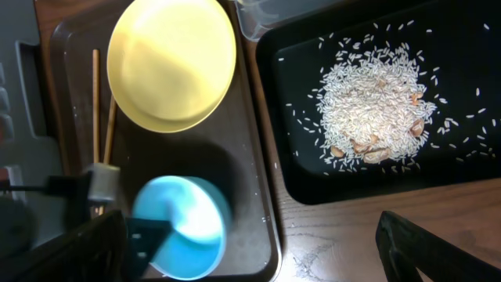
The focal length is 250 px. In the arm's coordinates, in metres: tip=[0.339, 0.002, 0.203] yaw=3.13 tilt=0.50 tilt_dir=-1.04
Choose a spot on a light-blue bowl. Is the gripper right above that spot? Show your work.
Light-blue bowl: pixel (180, 200)
Spot straight below the gripper: (297, 169)
Error right in the image: about -0.144 m
Error up in the image: about -0.043 m
Image right, in the arm's axes = (cos(yaw), sin(yaw)) = (cos(3.13), sin(3.13)) = (-1.000, 0.012)
Image up, in the arm's axes = (-sin(yaw), cos(yaw)) = (-0.012, -1.000)
Move = error right * image right + error up * image up = -0.144 * (-1.000, 0.012) + (-0.043) * (-0.012, -1.000) = (0.145, 0.041) m
Target = tip + move = (0.339, 0.002) + (0.145, 0.041) = (0.484, 0.043) m
Distance to move = sqrt(0.145^2 + 0.041^2) = 0.151 m
Lined up (within 0.02 m)? 0.151 >= 0.02, so no
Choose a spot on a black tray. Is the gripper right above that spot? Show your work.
Black tray: pixel (459, 48)
Spot straight below the gripper: (297, 169)
Error right in the image: about 0.158 m
Error up in the image: about 0.127 m
Image right, in the arm's axes = (cos(yaw), sin(yaw)) = (cos(3.13), sin(3.13)) = (-1.000, 0.012)
Image up, in the arm's axes = (-sin(yaw), cos(yaw)) = (-0.012, -1.000)
Move = error right * image right + error up * image up = 0.158 * (-1.000, 0.012) + 0.127 * (-0.012, -1.000) = (-0.160, -0.125) m
Target = tip + move = (0.339, 0.002) + (-0.160, -0.125) = (0.179, -0.123) m
Distance to move = sqrt((-0.160)^2 + (-0.125)^2) = 0.203 m
Lined up (within 0.02 m)? 0.203 >= 0.02, so no
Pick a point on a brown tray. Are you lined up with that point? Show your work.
Brown tray: pixel (213, 152)
Spot straight below the gripper: (297, 169)
Error right in the image: about -0.107 m
Error up in the image: about 0.017 m
Image right, in the arm's axes = (cos(yaw), sin(yaw)) = (cos(3.13), sin(3.13)) = (-1.000, 0.012)
Image up, in the arm's axes = (-sin(yaw), cos(yaw)) = (-0.012, -1.000)
Move = error right * image right + error up * image up = -0.107 * (-1.000, 0.012) + 0.017 * (-0.012, -1.000) = (0.107, -0.018) m
Target = tip + move = (0.339, 0.002) + (0.107, -0.018) = (0.446, -0.016) m
Distance to move = sqrt(0.107^2 + (-0.018)^2) = 0.109 m
Lined up (within 0.02 m)? 0.109 >= 0.02, so no
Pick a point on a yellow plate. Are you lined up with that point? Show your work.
Yellow plate: pixel (173, 48)
Spot straight below the gripper: (297, 169)
Error right in the image: about -0.164 m
Error up in the image: about 0.154 m
Image right, in the arm's axes = (cos(yaw), sin(yaw)) = (cos(3.13), sin(3.13)) = (-1.000, 0.012)
Image up, in the arm's axes = (-sin(yaw), cos(yaw)) = (-0.012, -1.000)
Move = error right * image right + error up * image up = -0.164 * (-1.000, 0.012) + 0.154 * (-0.012, -1.000) = (0.162, -0.156) m
Target = tip + move = (0.339, 0.002) + (0.162, -0.156) = (0.501, -0.154) m
Distance to move = sqrt(0.162^2 + (-0.156)^2) = 0.225 m
Lined up (within 0.02 m)? 0.225 >= 0.02, so no
